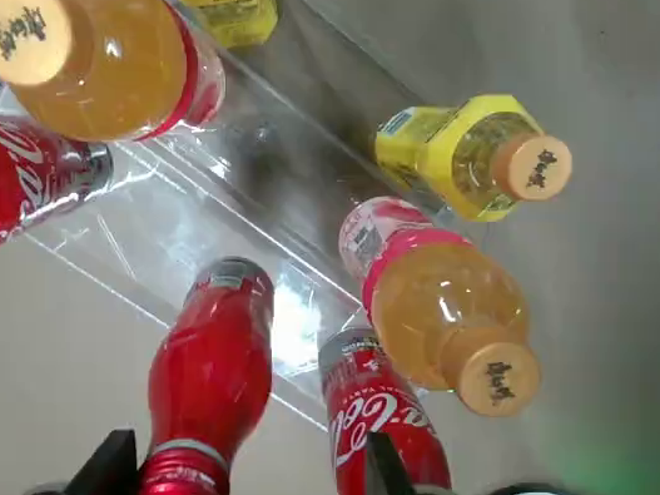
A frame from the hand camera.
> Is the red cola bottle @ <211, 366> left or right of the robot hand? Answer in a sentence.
From the hand's current position, the red cola bottle @ <211, 366> is to the left.
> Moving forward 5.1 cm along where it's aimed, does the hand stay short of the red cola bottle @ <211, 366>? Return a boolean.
False
